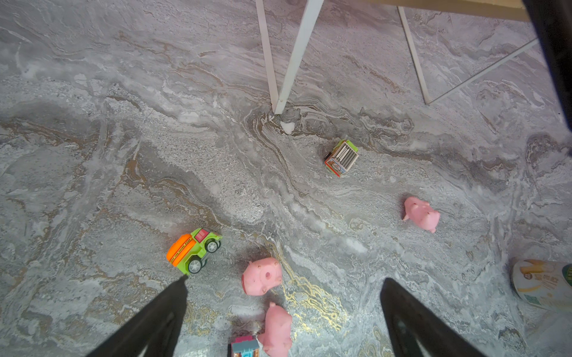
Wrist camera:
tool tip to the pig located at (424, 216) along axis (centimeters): 15
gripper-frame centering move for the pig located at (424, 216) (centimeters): right: 19, down: 8
